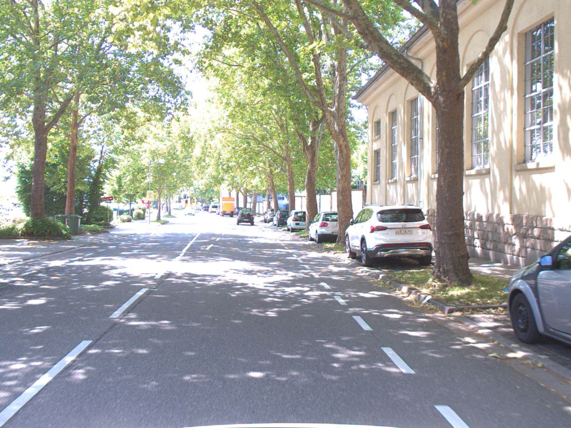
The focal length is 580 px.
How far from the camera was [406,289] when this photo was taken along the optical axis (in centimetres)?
1135

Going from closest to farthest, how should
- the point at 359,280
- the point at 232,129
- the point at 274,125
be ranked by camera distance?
the point at 359,280 → the point at 232,129 → the point at 274,125

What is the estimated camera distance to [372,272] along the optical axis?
48.0ft

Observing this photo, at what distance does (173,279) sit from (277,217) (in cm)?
4147

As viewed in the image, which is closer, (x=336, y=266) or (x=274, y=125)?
(x=336, y=266)

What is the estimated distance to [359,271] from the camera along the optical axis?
14946 millimetres

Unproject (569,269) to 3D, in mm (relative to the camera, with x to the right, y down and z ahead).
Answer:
(2958, 552, 6091)

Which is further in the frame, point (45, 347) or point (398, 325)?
point (398, 325)

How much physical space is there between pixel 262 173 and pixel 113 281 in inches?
1979

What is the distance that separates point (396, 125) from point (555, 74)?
14.0 m

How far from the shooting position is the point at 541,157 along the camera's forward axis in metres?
14.4

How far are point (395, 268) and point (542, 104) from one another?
5.33 meters

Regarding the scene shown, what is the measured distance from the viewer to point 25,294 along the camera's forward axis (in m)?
10.2

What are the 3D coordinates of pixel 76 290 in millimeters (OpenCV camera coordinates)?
(-3900, 1361, 10640)

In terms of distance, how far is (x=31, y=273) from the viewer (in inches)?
537

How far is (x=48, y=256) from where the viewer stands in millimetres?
18692

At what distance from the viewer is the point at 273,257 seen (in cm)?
1846

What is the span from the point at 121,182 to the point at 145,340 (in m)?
51.3

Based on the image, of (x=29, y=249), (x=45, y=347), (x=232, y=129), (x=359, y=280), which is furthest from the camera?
(x=232, y=129)

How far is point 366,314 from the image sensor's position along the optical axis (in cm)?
874

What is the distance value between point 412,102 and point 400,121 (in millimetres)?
1090

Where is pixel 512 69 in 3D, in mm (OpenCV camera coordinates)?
(6007, -3664, 15438)

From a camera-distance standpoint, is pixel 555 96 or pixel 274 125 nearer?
pixel 555 96
